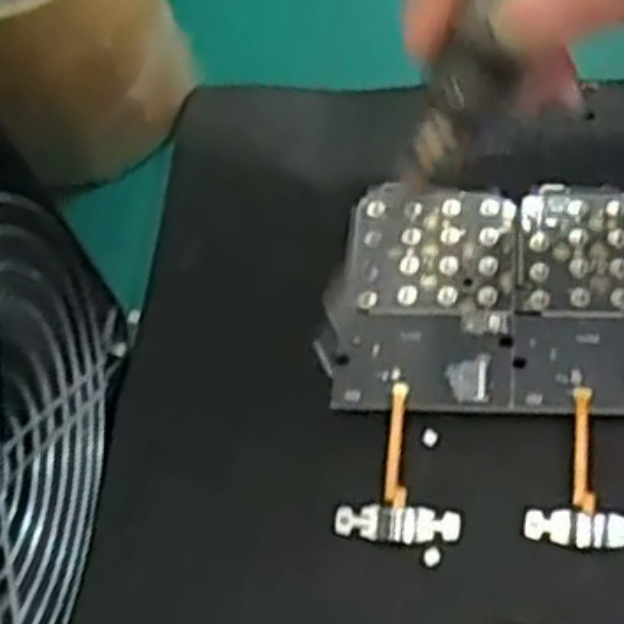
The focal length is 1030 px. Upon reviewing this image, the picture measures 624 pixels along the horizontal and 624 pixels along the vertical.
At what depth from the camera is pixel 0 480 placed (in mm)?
274

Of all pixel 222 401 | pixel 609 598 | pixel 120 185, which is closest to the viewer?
pixel 609 598

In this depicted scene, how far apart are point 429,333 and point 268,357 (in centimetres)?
5.2

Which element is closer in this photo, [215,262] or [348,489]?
[348,489]

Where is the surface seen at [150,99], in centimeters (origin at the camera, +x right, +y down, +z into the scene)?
(-5.8, -7.7, 37.6)

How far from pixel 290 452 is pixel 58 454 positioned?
6.5 cm

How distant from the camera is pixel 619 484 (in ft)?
0.994

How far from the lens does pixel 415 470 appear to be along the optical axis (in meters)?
0.315

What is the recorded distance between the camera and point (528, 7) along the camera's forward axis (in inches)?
7.96

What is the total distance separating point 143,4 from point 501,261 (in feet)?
0.497

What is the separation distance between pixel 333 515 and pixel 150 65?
17.0cm

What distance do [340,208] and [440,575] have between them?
0.414 feet

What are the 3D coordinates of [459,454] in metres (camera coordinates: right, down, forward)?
(0.045, 0.042, 0.315)

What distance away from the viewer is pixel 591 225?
33.7cm

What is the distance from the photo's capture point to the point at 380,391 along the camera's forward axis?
12.80 inches

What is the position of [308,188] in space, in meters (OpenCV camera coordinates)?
(-0.001, -0.044, 0.367)

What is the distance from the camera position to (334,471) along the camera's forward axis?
0.318 m

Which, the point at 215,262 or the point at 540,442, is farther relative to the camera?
the point at 215,262

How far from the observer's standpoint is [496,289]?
1.092ft

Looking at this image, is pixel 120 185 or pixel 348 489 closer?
pixel 348 489

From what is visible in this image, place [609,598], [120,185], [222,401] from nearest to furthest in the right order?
[609,598]
[222,401]
[120,185]

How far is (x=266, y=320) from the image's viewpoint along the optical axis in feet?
1.131

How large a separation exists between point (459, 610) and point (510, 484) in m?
0.037
